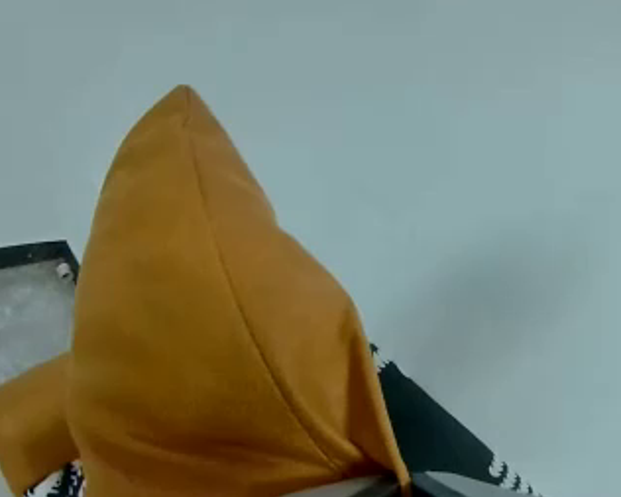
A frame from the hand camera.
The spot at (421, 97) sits 686 millimetres from the camera.
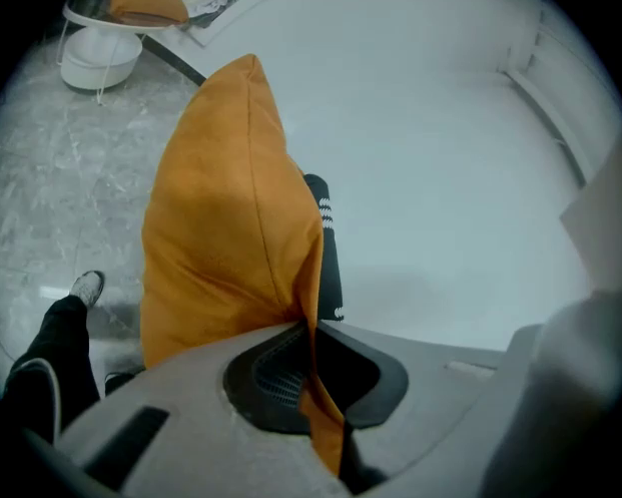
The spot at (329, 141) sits 936 millimetres from the camera.
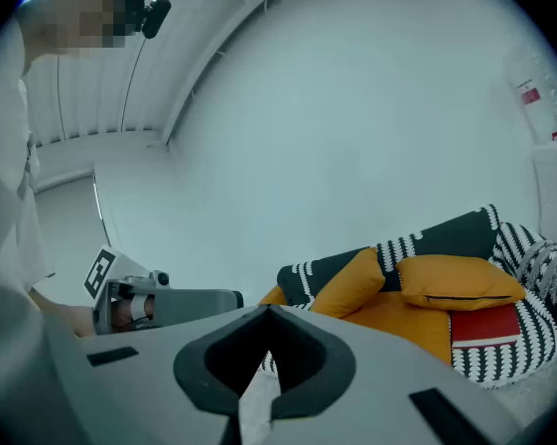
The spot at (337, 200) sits 923 millimetres from the camera.
